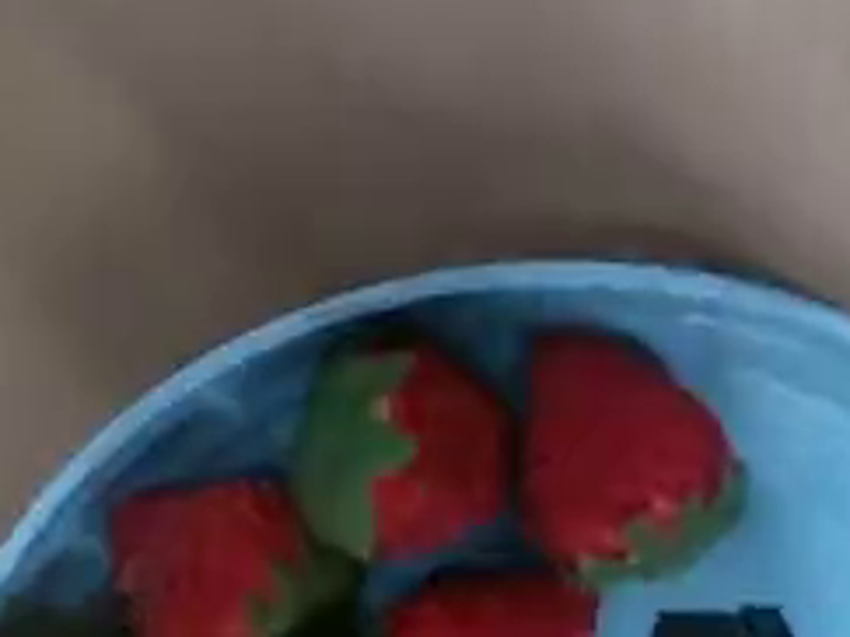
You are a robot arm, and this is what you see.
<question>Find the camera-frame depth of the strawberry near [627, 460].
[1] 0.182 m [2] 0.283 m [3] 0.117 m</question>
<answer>1</answer>
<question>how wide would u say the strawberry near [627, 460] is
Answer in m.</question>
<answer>0.028 m</answer>
